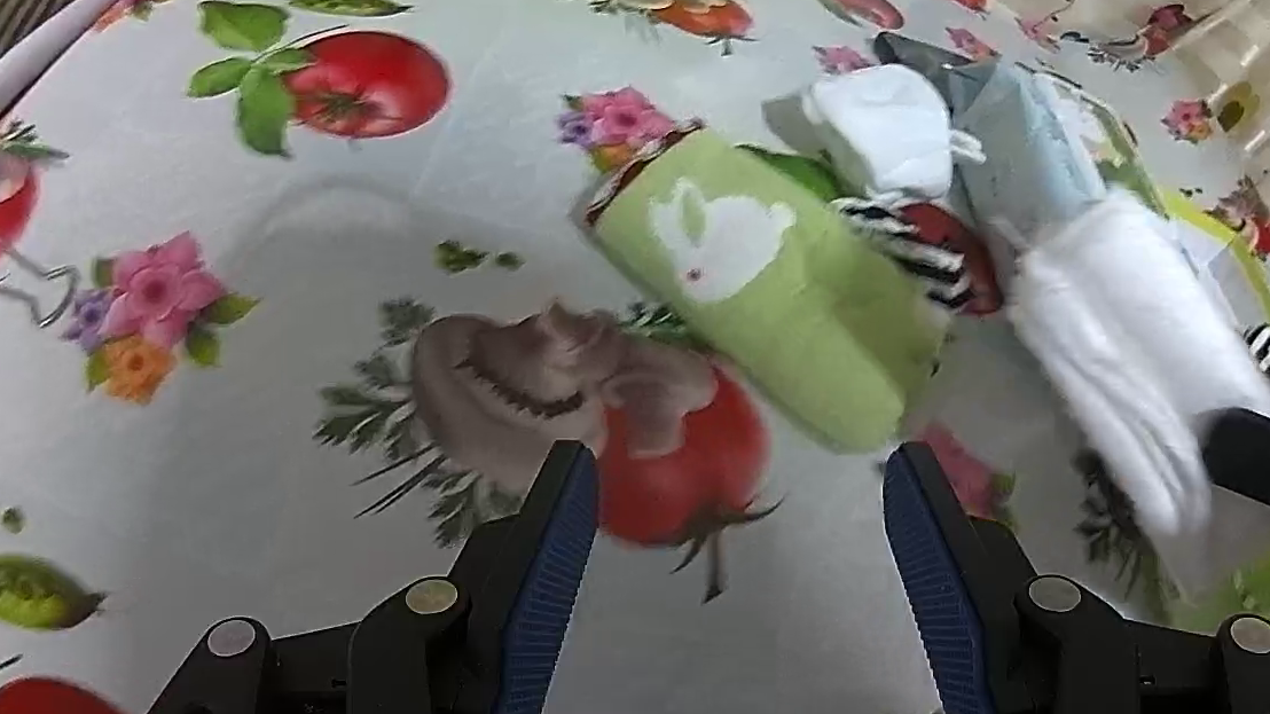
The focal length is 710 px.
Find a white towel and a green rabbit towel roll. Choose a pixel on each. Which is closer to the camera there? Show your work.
White towel: pixel (1143, 357), depth: about 13.4 cm
Green rabbit towel roll: pixel (761, 268), depth: about 20.5 cm
Comparison: 13.4 < 20.5
Closer to the camera: white towel
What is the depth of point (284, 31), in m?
0.229
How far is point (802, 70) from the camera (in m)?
0.356
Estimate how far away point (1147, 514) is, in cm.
13.8
